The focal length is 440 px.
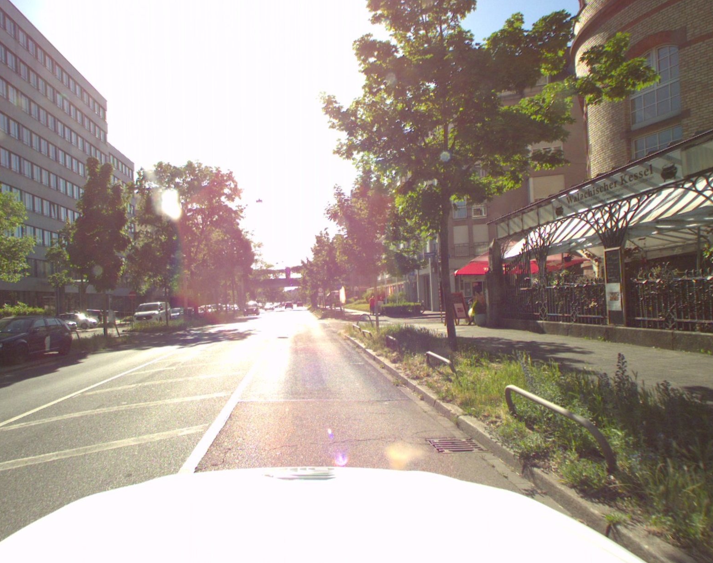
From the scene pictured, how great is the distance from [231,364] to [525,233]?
9.66m

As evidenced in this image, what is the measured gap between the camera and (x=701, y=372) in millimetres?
6738

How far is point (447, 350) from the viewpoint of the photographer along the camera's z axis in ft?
29.6

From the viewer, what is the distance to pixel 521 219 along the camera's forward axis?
576 inches

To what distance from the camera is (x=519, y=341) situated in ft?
37.0

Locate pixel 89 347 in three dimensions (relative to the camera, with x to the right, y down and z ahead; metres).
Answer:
(-10.69, 2.61, 16.29)

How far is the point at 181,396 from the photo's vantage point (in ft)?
23.0

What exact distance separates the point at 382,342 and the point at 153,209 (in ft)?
87.6

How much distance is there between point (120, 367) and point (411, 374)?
7.66 meters

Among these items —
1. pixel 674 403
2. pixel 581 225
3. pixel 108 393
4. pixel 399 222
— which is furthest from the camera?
pixel 399 222

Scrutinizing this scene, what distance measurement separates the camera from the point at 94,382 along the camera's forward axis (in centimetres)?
852

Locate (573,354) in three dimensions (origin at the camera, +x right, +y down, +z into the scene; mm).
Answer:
(3917, 1357, 8890)

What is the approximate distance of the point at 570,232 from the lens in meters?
13.6

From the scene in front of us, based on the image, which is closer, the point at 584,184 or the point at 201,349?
the point at 584,184

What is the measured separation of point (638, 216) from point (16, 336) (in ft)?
54.8

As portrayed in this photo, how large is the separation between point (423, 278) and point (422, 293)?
1333 millimetres

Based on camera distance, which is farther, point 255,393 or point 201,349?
point 201,349

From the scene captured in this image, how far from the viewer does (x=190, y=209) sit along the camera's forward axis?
36255 mm

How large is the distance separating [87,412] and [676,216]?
35.2 ft

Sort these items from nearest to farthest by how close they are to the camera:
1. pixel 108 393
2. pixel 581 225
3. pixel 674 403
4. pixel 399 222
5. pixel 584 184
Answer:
pixel 674 403
pixel 108 393
pixel 584 184
pixel 581 225
pixel 399 222

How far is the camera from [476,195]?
30.9ft

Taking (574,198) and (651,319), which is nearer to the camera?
(651,319)

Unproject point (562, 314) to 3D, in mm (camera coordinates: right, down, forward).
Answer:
(5385, 897, 12884)
